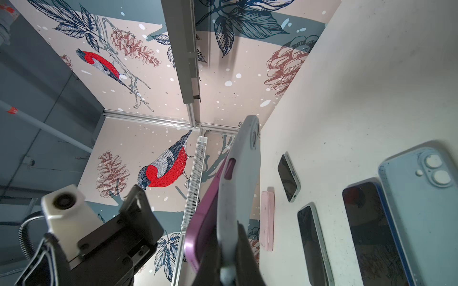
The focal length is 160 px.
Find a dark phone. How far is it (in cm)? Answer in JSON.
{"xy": [290, 186], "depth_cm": 50.4}
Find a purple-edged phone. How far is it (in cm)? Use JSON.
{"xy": [202, 222], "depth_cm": 8.8}
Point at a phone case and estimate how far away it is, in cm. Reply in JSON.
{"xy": [268, 196], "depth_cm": 65.0}
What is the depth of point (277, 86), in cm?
67.0
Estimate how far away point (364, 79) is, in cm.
29.5
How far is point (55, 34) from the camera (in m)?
0.572
